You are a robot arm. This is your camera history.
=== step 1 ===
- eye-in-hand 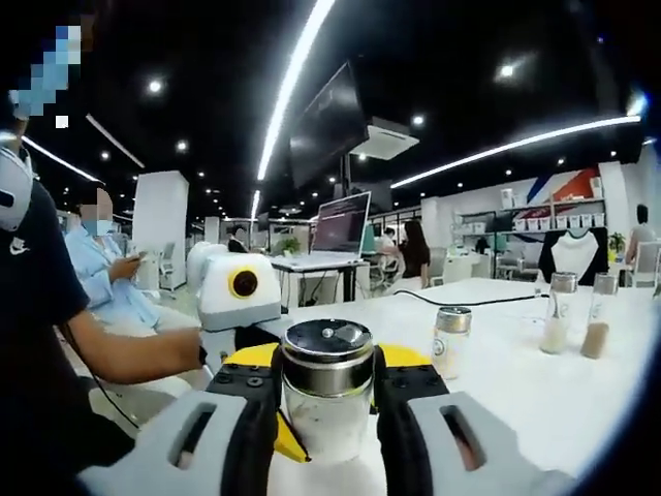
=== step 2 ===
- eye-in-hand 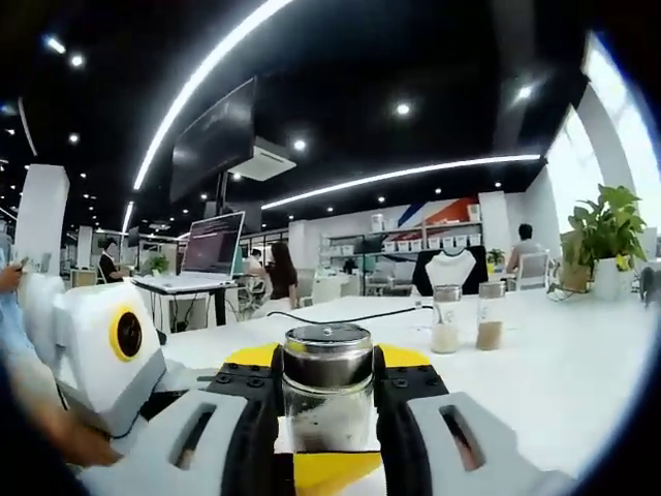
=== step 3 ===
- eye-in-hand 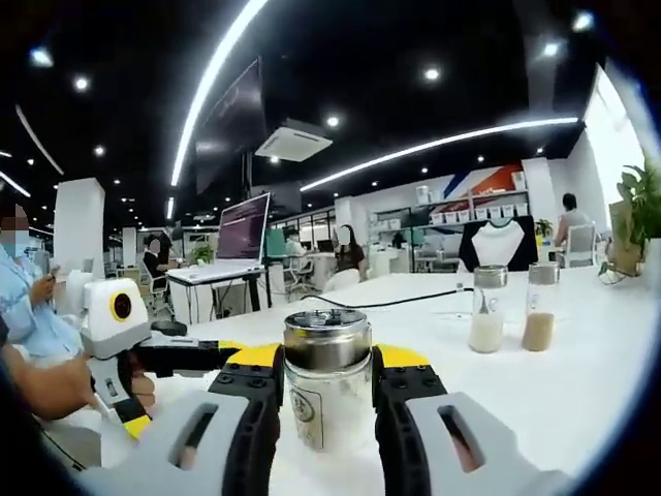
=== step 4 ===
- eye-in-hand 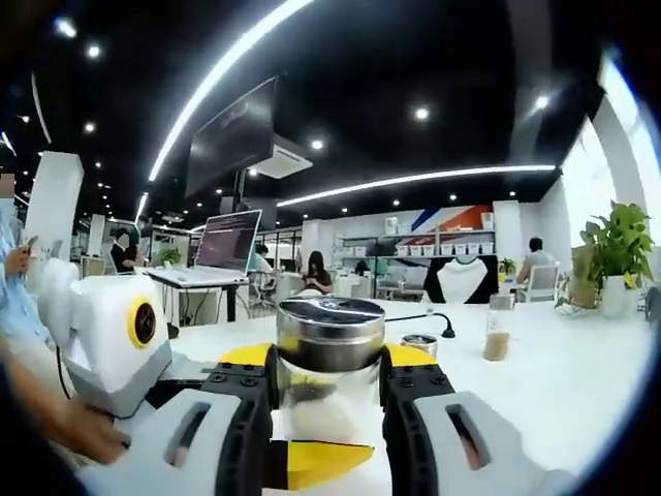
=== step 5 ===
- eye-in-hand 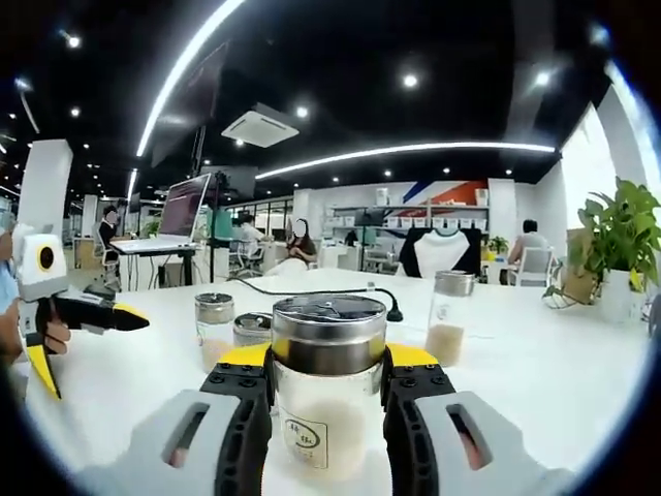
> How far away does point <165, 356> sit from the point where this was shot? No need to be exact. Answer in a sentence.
Seen from the camera, point <165, 356> lies at a depth of 0.2 m.
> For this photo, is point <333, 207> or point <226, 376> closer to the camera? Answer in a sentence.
Measured from the camera, the closer of point <333, 207> and point <226, 376> is point <226, 376>.
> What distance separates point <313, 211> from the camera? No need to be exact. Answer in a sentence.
In camera coordinates, point <313, 211> has a depth of 5.7 m.
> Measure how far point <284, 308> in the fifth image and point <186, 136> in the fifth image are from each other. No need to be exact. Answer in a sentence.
Point <284, 308> in the fifth image and point <186, 136> in the fifth image sit about 0.8 m from each other.
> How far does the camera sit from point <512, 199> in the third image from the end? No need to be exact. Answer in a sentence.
From where the picture was taken, point <512, 199> in the third image from the end is about 3.3 m away.
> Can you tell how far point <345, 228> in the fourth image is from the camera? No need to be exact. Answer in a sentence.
The depth of point <345, 228> in the fourth image is 5.7 m.
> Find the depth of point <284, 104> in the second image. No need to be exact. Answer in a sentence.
Point <284, 104> in the second image appears at a camera distance of 2.3 m.
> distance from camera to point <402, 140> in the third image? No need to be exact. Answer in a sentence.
From the lens, point <402, 140> in the third image is about 3.7 m away.
